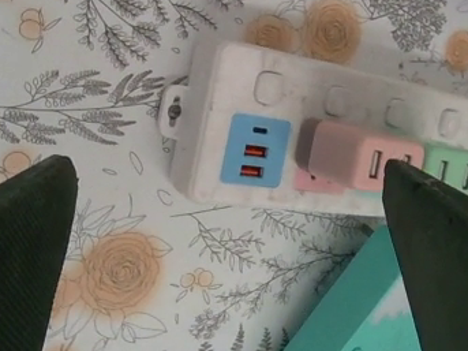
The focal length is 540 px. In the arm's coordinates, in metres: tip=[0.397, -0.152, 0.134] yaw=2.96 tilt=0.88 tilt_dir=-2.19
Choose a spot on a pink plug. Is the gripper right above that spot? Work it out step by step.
Pink plug: pixel (351, 155)
Spot straight below the gripper: (116, 119)
Error right in the image ≈ 0.084 m
Error up in the image ≈ -0.012 m
Image right, in the arm's axes = (cos(yaw), sin(yaw)) = (cos(2.96), sin(2.96)) = (-0.984, 0.181)
Image up, in the arm's axes = (-sin(yaw), cos(yaw)) = (-0.181, -0.984)
Move = error right × image right + error up × image up = 0.084 × (-0.984, 0.181) + (-0.012) × (-0.181, -0.984) = (-0.080, 0.027) m
Goal = tip + move = (0.397, -0.152) + (-0.080, 0.027) = (0.317, -0.125) m
Length of the move = √((-0.080)² + 0.027²) = 0.084 m
Lined up (within 0.02 m)? 0.084 ≥ 0.02, so no
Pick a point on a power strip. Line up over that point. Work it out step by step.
Power strip: pixel (244, 105)
Spot straight below the gripper: (116, 119)
Error right in the image ≈ 0.054 m
Error up in the image ≈ 0.007 m
Image right, in the arm's axes = (cos(yaw), sin(yaw)) = (cos(2.96), sin(2.96)) = (-0.984, 0.181)
Image up, in the arm's axes = (-sin(yaw), cos(yaw)) = (-0.181, -0.984)
Move = error right × image right + error up × image up = 0.054 × (-0.984, 0.181) + 0.007 × (-0.181, -0.984) = (-0.054, 0.003) m
Goal = tip + move = (0.397, -0.152) + (-0.054, 0.003) = (0.343, -0.149) m
Length of the move = √((-0.054)² + 0.003²) = 0.054 m
Lined up to begin with (within 0.02 m)? 0.054 ≥ 0.02, so no
